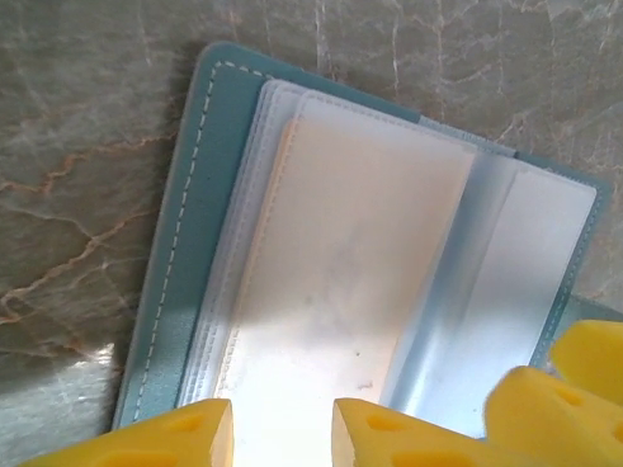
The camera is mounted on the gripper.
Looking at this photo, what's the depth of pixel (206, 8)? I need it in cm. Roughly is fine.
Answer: Roughly 9 centimeters from the viewpoint.
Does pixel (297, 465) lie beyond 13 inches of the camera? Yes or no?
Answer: no
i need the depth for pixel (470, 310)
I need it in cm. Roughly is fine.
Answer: Depth: 15 centimeters.
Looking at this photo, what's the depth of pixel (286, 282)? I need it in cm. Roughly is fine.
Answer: 11 centimeters from the camera.
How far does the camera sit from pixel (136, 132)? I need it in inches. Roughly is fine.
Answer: Estimated at 4 inches.
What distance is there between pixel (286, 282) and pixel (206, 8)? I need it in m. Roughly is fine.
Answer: Roughly 0.06 meters.
